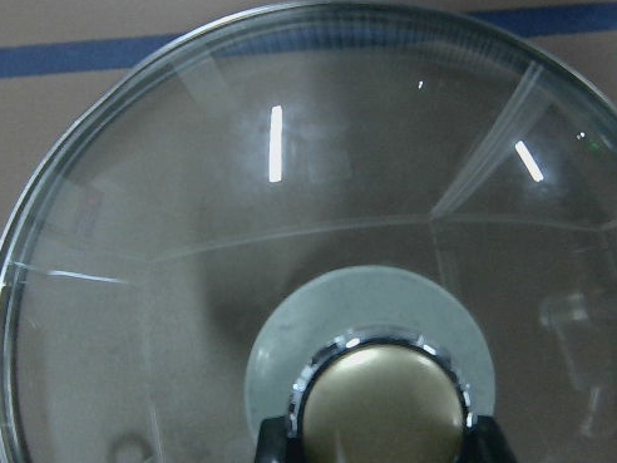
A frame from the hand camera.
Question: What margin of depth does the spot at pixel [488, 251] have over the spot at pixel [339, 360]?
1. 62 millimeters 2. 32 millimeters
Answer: 1

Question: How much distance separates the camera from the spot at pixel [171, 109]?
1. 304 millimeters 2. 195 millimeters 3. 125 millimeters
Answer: 2

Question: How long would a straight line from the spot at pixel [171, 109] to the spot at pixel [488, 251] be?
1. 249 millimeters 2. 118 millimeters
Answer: 2

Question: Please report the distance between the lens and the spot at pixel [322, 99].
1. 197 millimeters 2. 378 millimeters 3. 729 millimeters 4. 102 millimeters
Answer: 1

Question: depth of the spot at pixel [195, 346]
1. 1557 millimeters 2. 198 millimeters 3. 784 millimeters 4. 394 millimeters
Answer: 2

